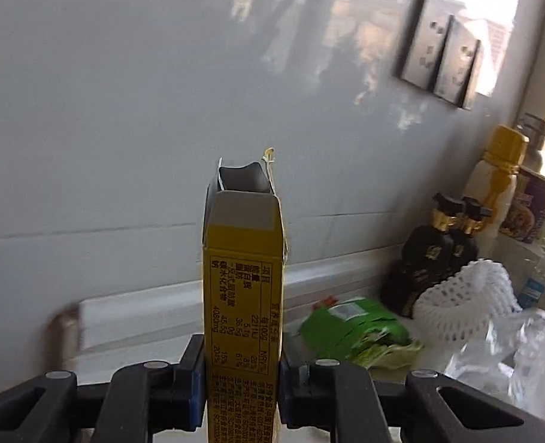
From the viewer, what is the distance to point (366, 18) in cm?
33.7

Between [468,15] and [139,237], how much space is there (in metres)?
0.429

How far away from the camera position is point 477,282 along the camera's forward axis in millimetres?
401

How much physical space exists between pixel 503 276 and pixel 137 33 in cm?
38.2

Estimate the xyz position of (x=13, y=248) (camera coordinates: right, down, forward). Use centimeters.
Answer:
(-15.1, 1.5, 22.9)

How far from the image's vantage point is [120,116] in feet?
0.792

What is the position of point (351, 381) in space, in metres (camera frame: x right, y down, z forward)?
(0.018, 0.035, 0.094)

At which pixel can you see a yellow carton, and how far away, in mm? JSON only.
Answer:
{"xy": [242, 288], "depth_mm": 115}

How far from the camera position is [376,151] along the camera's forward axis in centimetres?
42.9

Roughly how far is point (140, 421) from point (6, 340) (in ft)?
0.766

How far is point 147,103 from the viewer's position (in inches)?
9.82

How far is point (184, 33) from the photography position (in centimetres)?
24.3

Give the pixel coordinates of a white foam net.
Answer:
(465, 306)

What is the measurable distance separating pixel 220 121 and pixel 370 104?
0.164 meters

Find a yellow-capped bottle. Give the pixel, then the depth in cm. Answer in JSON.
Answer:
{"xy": [498, 181], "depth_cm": 51.7}

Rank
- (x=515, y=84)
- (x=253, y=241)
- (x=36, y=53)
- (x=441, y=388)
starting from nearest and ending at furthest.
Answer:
1. (x=441, y=388)
2. (x=253, y=241)
3. (x=36, y=53)
4. (x=515, y=84)

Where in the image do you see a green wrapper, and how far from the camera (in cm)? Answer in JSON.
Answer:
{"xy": [355, 324], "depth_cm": 36.7}

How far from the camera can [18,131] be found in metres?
0.203

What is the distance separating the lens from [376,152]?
43.1cm

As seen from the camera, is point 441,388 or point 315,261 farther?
point 315,261

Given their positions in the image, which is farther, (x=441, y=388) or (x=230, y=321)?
(x=230, y=321)
